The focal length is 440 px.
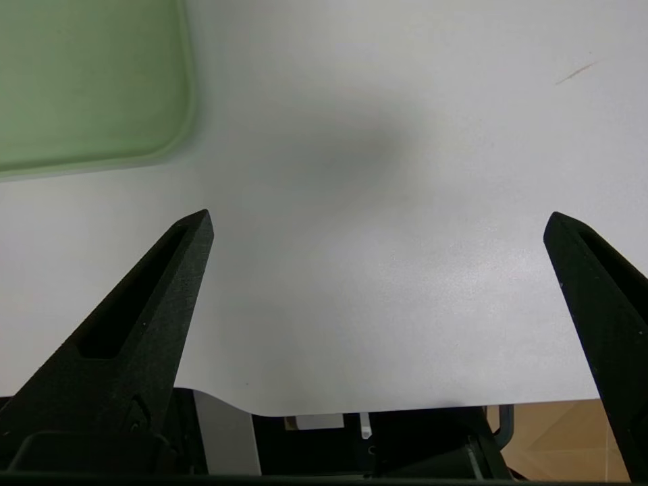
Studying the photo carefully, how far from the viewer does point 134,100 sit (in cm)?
24.6

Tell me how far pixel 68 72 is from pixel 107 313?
216mm

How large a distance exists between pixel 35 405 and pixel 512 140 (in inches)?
9.21

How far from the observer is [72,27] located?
241 millimetres

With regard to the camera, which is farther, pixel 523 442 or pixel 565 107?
pixel 523 442

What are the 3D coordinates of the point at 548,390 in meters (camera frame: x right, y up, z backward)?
(0.137, -0.090, -0.260)

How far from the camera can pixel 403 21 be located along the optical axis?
0.226 metres

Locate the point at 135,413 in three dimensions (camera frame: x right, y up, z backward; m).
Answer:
(-0.034, -0.031, -0.080)

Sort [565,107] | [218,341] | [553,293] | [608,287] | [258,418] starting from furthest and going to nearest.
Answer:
[258,418] → [218,341] → [553,293] → [565,107] → [608,287]

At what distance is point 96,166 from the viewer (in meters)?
0.254

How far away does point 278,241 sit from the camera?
0.843ft

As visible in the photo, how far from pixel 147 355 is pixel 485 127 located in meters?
0.209

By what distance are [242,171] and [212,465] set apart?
301 millimetres

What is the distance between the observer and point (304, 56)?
0.769ft

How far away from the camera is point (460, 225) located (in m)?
0.245

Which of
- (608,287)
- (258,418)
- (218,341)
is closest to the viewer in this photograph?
(608,287)

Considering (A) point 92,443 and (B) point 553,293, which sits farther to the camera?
(B) point 553,293

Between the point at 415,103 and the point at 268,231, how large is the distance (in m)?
0.108

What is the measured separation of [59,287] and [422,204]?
8.97 inches

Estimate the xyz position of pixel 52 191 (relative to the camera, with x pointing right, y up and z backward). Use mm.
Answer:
(-161, 31, -264)

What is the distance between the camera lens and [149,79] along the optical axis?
243 mm

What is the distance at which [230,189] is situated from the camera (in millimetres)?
253
